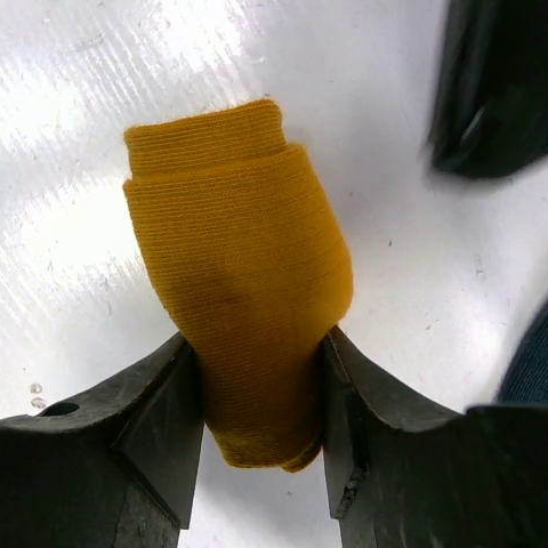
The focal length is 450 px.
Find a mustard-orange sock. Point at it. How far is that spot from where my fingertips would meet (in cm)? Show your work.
Where the fingertips would meet: pixel (262, 327), depth ≈ 14.9 cm
Mustard-orange sock: pixel (244, 251), depth ≈ 10.2 cm
Ahead = object depth - fingertip depth = 10.2 - 14.9 = -4.7 cm
Right of the fingertips ≈ -0.2 cm
Down from the fingertips ≈ -2.3 cm
Distance = √(ahead² + right² + down²) = √((-4.7)² + (-0.2)² + (-2.3)²) = 5.2 cm
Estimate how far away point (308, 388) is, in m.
0.117
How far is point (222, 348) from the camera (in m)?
0.109
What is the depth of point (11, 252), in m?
0.145
